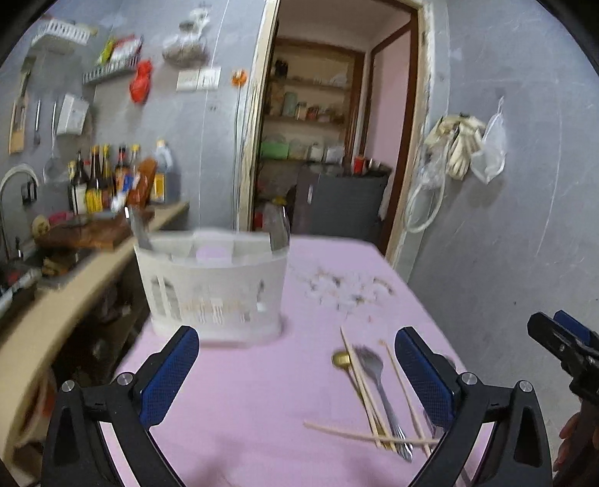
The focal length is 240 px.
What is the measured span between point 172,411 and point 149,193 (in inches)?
31.17

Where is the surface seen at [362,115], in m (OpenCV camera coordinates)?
(0.563, -1.153, 1.861)

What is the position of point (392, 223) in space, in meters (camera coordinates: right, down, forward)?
(0.455, -0.102, 1.097)

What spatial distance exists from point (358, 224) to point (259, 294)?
48.80 inches

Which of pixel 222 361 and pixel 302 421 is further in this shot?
pixel 222 361

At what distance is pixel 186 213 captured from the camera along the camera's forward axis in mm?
892

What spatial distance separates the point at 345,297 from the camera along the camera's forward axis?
1.391 ft

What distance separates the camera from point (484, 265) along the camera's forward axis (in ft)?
2.125

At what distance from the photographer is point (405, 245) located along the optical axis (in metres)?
1.069

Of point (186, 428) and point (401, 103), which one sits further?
point (401, 103)

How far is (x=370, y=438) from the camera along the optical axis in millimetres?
171

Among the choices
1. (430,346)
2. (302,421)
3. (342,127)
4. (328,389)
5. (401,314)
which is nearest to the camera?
(302,421)

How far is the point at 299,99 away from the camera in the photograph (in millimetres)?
1941

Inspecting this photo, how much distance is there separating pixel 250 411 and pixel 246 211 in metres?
0.820

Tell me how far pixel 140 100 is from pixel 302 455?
1.081 metres

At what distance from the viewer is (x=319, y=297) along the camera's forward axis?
0.414m

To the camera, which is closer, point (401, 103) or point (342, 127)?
point (401, 103)

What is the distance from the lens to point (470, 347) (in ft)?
2.117

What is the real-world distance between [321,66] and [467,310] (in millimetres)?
2288

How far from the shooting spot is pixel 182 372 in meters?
0.079

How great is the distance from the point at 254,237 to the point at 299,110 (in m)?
2.038

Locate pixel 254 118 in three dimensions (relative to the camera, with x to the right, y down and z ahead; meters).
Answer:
(-0.166, -0.475, 0.800)

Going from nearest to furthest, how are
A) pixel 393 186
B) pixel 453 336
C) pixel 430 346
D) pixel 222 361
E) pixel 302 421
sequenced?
1. pixel 302 421
2. pixel 222 361
3. pixel 430 346
4. pixel 453 336
5. pixel 393 186
